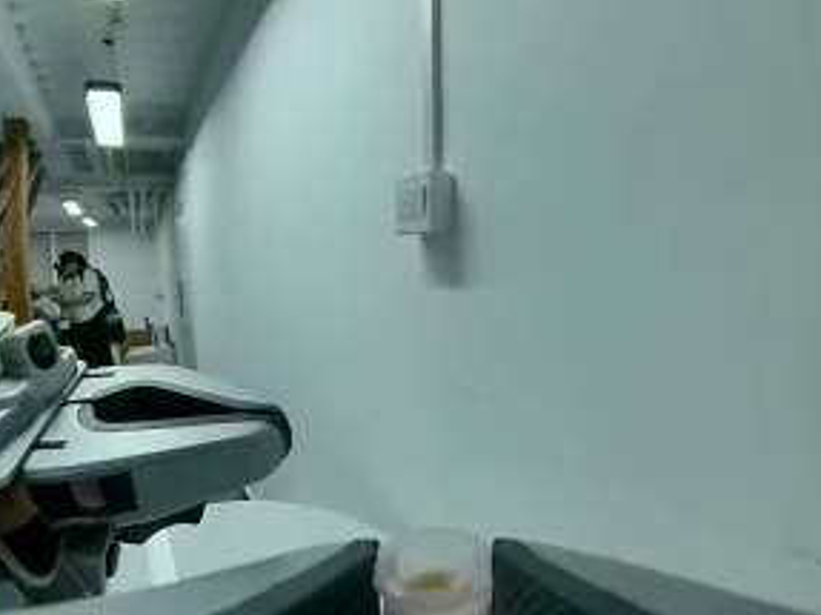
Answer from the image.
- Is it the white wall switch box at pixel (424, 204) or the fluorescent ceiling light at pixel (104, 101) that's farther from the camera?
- The farther one is the fluorescent ceiling light.
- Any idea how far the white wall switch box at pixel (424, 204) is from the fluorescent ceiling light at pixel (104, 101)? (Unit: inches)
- I get 103.6 inches.
